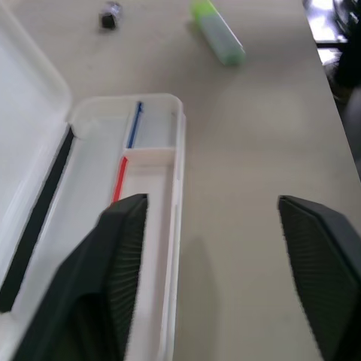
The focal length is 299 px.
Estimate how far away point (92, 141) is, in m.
0.220
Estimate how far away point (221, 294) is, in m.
0.143
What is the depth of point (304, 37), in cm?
31.2
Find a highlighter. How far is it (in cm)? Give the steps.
Location: (218, 32)
Edge pixels: (205, 39), (226, 24)
Span in pixels = √((226 − 205)² + (39 − 24)²) = 26 px
True span ≈ 2.5 cm
Distance from the camera = focal length × true span ÷ span in pixels = 299 × 2.5 ÷ 26 = 28.8 cm
